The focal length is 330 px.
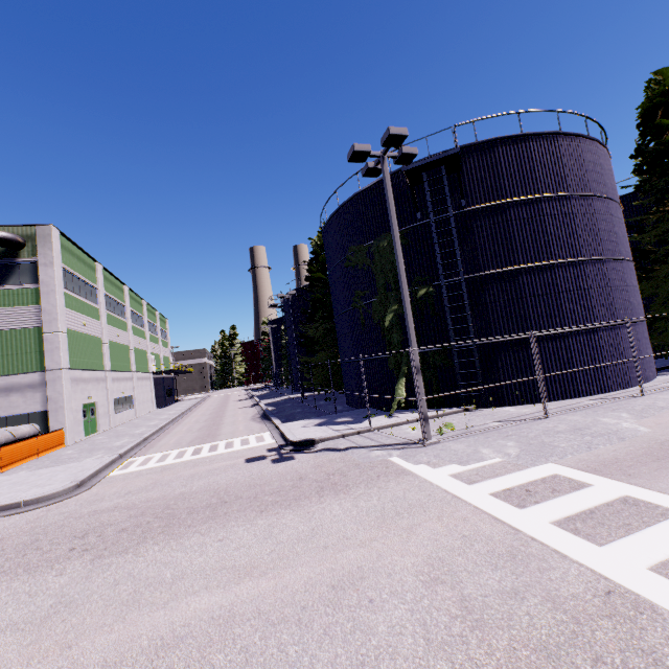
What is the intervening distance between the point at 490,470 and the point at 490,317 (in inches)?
345

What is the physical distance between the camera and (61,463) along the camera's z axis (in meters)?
17.0

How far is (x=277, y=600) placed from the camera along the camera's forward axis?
4.61 meters

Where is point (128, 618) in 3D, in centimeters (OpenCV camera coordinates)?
(-289, 397, 468)

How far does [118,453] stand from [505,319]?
1907cm

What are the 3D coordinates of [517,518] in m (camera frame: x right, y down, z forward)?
(3.19, 3.21, 5.82)

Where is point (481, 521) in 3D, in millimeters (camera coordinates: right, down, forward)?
(2597, 3299, 5914)

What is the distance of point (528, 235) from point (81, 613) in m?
18.3

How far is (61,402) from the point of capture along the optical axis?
22000 mm

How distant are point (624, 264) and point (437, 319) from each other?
9.71m

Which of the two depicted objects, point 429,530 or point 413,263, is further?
point 413,263

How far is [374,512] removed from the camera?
6.80 m

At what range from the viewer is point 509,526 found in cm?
563

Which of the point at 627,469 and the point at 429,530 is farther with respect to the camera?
the point at 627,469

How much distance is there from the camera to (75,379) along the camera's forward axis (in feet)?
79.8

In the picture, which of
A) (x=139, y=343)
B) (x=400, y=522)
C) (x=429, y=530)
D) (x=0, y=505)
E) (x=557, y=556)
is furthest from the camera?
(x=139, y=343)

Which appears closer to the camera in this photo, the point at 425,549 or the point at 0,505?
the point at 425,549

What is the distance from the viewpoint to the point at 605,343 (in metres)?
15.0

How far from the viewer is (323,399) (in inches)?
1115

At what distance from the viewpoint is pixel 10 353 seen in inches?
856

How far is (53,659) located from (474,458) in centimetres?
874

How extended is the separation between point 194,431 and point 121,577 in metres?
16.8

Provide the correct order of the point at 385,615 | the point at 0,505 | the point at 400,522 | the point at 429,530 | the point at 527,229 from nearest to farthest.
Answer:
the point at 385,615 < the point at 429,530 < the point at 400,522 < the point at 0,505 < the point at 527,229
